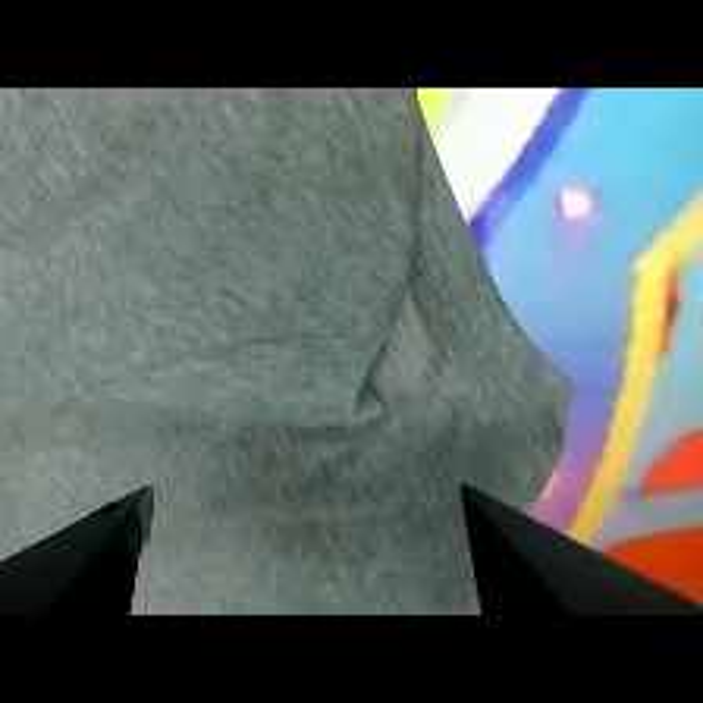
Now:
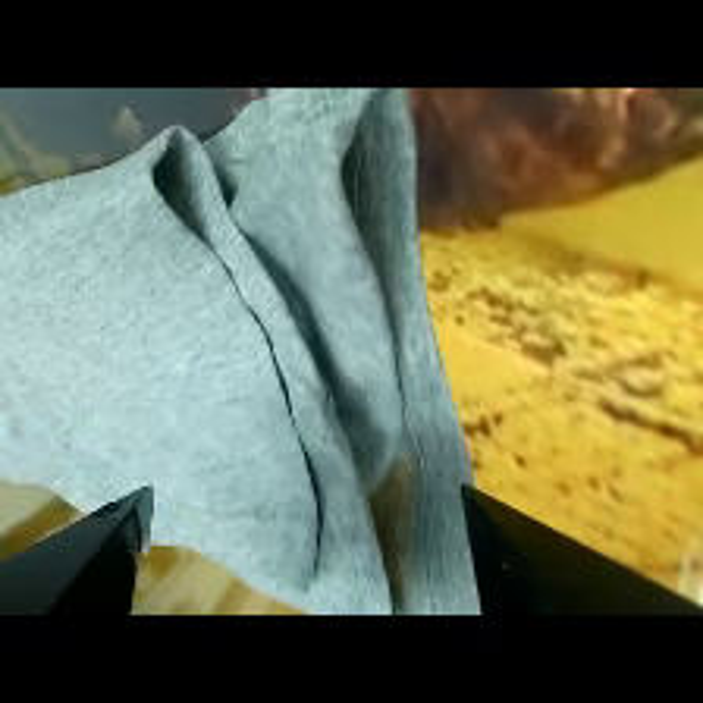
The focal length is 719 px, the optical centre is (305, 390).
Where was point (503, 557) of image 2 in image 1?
on the gripper
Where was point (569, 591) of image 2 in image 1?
on the gripper
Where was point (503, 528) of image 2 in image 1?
on the gripper
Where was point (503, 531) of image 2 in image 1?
on the gripper
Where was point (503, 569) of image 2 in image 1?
on the gripper
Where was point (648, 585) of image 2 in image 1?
on the gripper
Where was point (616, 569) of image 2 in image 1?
on the gripper
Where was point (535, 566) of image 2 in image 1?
on the gripper
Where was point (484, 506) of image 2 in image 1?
on the gripper
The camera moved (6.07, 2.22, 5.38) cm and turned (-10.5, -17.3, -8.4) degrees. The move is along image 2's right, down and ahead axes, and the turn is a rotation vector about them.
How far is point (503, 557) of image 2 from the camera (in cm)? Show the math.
Match in image 1: it moves with the camera, so can't triangulate
Estimated depth: about 16.2 cm
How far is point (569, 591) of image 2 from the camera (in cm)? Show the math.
Match in image 1: it moves with the camera, so can't triangulate
Estimated depth: about 13.4 cm
